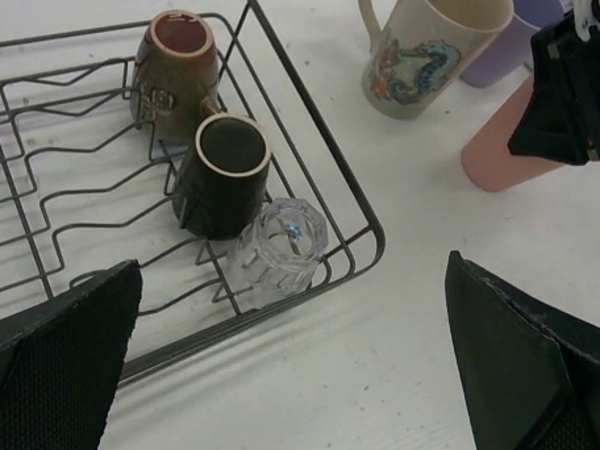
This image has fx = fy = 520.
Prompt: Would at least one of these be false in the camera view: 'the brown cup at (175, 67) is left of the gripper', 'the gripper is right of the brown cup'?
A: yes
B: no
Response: B: no

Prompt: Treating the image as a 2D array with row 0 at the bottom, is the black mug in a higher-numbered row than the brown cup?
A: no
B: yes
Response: A: no

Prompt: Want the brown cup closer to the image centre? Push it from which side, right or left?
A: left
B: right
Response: A: left

